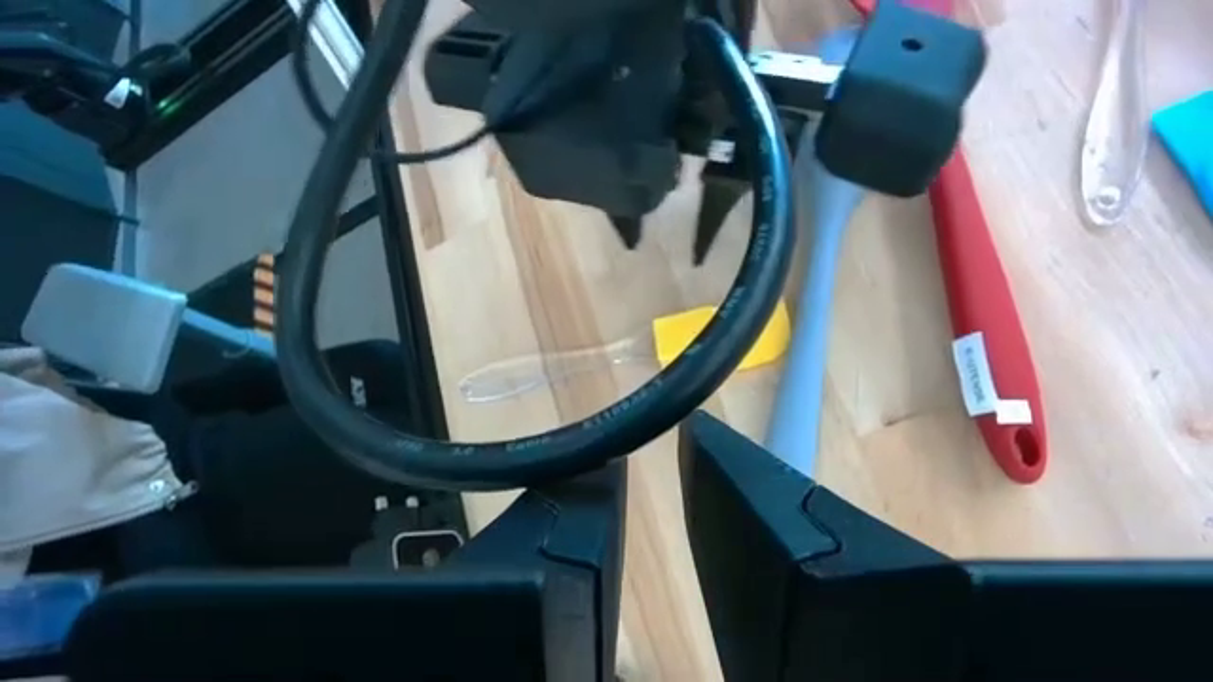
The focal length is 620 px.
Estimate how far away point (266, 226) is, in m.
1.83
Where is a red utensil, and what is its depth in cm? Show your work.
Pixel: (982, 311)
Edges: (954, 326), (1017, 311)
Size in the image = sqrt((1017 - 954)^2 + (326 - 311)^2) = 65 px
Actual size ≈ 2.2 cm
Depth = focal length * actual size / size in the image = 620 * 2.2 / 65 = 21.0 cm
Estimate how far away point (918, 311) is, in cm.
24.5
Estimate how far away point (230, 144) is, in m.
2.04
